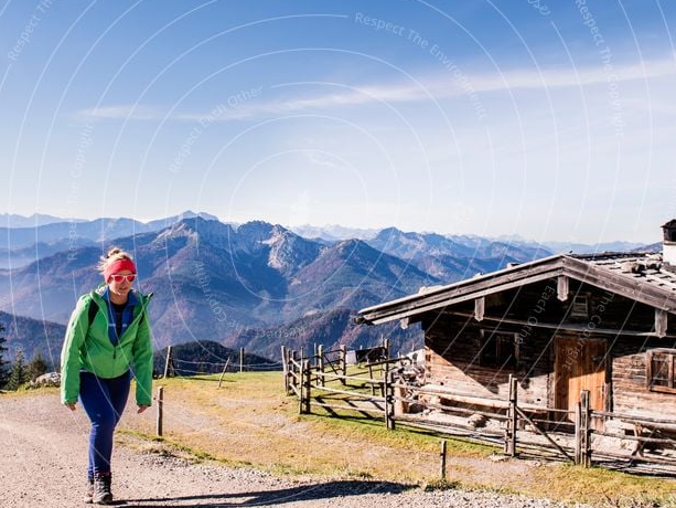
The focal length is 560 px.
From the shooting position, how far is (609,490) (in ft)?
34.0

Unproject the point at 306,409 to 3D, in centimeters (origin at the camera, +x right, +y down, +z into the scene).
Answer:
(-98, 468, 1691)

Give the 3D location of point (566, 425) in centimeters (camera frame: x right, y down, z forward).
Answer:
(594, 449, 1515)

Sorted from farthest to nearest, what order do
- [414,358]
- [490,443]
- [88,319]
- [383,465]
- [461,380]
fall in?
[414,358], [461,380], [490,443], [383,465], [88,319]

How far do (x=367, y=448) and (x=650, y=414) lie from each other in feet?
22.6

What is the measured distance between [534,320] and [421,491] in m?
8.32

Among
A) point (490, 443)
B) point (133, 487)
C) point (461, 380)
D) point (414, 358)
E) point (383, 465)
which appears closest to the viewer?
point (133, 487)

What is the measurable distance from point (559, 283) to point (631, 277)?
1474 millimetres

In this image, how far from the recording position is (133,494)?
6993mm

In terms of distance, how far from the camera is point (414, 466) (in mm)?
11660

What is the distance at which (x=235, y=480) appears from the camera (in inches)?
316

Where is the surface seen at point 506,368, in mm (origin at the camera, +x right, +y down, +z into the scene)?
(4598, 3132, 15747)

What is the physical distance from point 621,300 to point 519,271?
99.5 inches

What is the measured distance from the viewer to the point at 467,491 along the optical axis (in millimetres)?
8215

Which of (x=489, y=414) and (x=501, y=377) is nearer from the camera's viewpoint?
(x=489, y=414)

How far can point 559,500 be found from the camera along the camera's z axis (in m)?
8.11

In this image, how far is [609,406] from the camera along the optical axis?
14.5 metres

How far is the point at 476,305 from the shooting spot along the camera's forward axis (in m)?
14.9

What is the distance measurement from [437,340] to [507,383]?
89.0 inches

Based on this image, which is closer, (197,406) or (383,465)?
(383,465)

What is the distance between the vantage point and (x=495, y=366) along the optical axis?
52.1ft

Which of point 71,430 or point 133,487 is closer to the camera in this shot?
point 133,487

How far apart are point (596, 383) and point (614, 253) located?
5.63 meters
